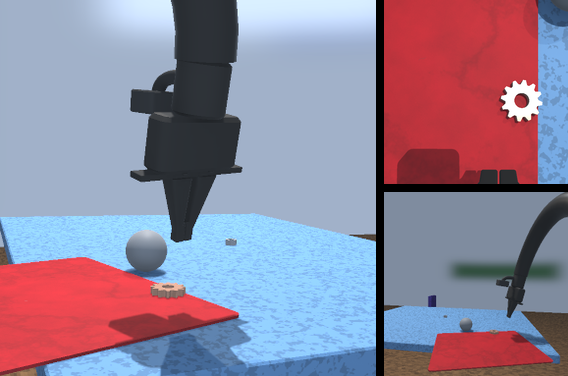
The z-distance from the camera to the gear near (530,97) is 187mm.
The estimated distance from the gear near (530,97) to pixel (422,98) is 103mm.
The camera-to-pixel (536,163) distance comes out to 187mm.
